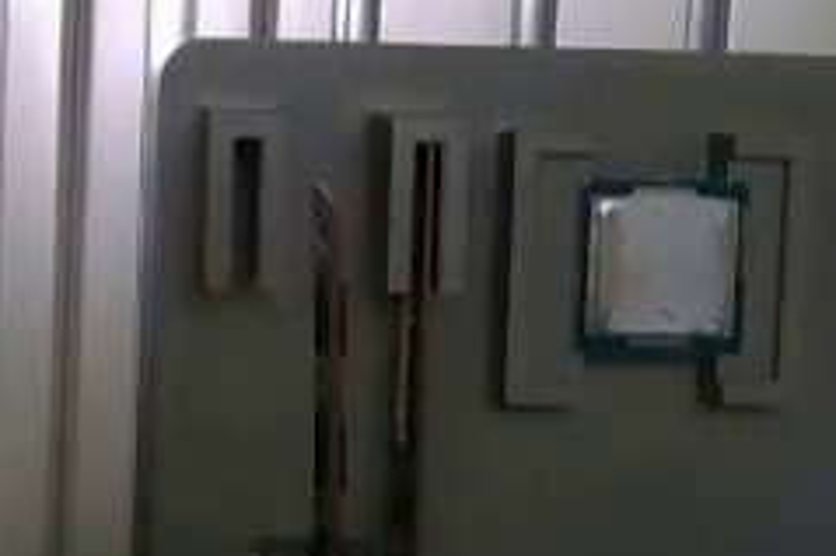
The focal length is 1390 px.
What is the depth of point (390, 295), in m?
0.291
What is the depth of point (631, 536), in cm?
30.3
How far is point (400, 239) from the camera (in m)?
0.272
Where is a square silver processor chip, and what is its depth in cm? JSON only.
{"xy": [659, 243], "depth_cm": 28.5}
